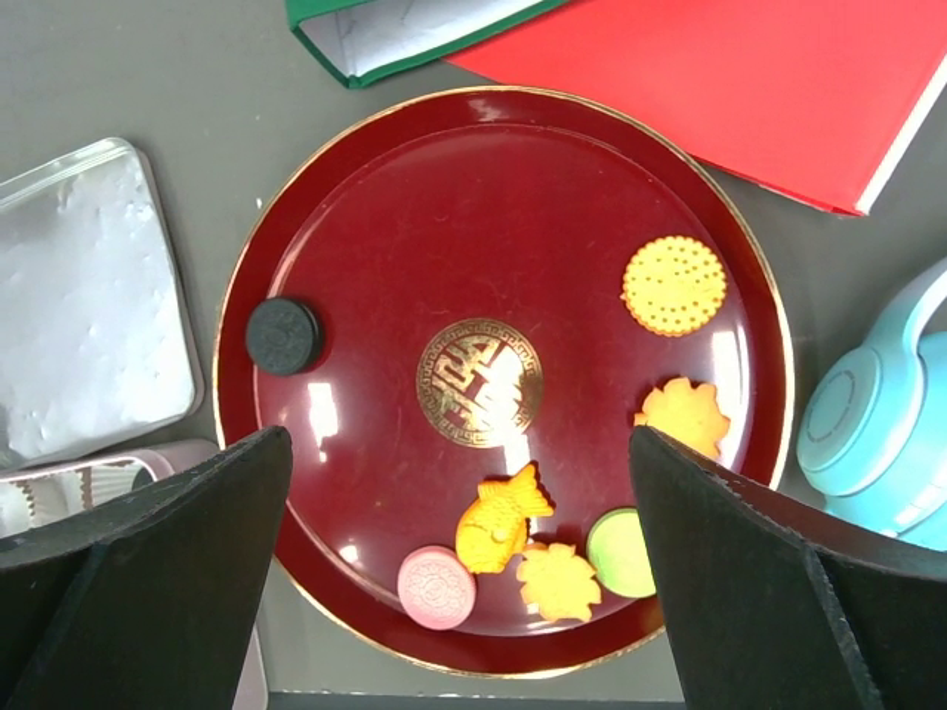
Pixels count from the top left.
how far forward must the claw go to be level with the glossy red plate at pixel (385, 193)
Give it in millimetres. 201
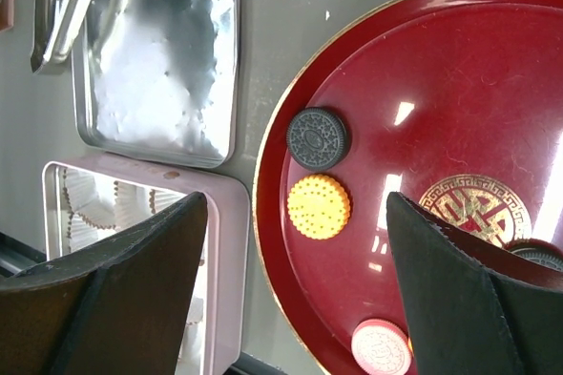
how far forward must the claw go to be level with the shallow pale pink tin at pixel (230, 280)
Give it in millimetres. 32
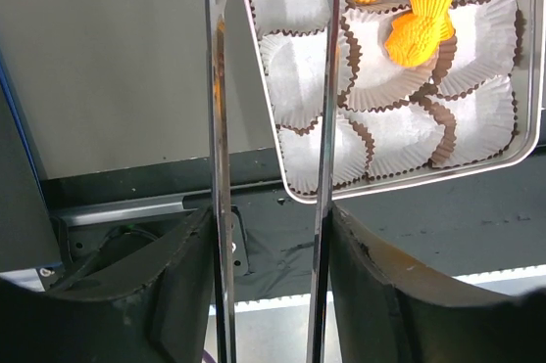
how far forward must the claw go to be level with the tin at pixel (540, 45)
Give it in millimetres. 136
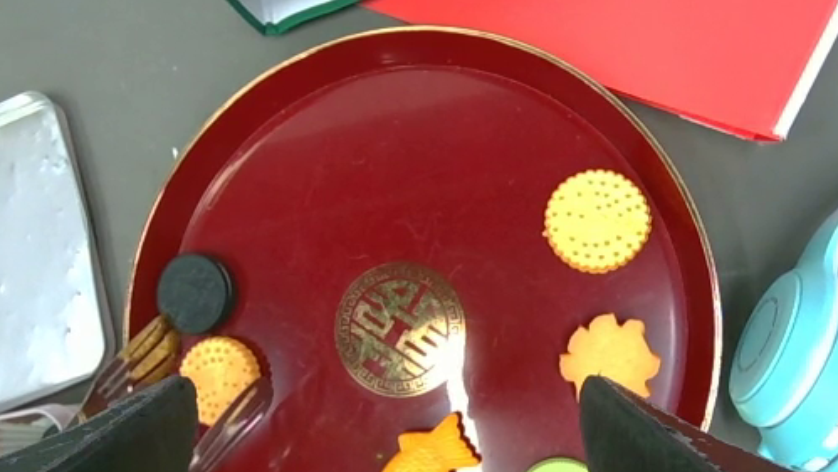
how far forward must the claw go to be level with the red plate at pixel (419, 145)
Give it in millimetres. 203
